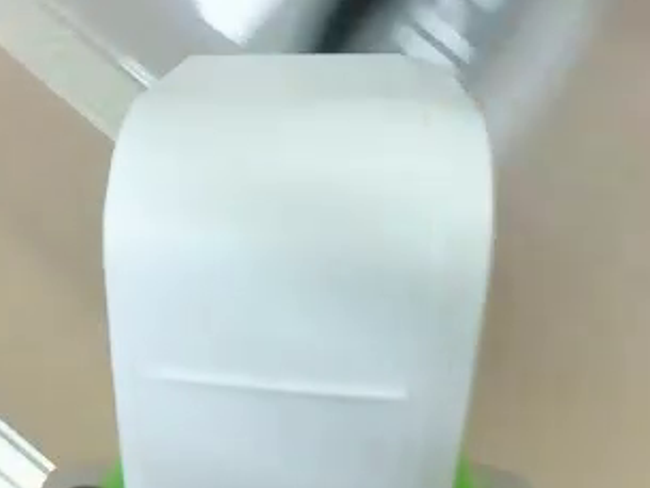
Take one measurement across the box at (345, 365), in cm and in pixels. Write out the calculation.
Actual size ≈ 4.4 cm
Edge pixels: (114, 365), (474, 365)
Size in pixels = 474 - 114 = 360 px
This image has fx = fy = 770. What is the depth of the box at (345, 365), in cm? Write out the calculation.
Depth = focal length · actual size / size in pixels = 770 · 4.4 / 360 = 9.4 cm
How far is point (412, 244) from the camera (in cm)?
8.4
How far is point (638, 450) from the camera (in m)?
0.349
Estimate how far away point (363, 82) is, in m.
0.097
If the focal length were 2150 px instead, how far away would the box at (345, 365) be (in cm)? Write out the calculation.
Depth = focal length · actual size / size in pixels = 2150 · 4.4 / 360 = 26.3 cm
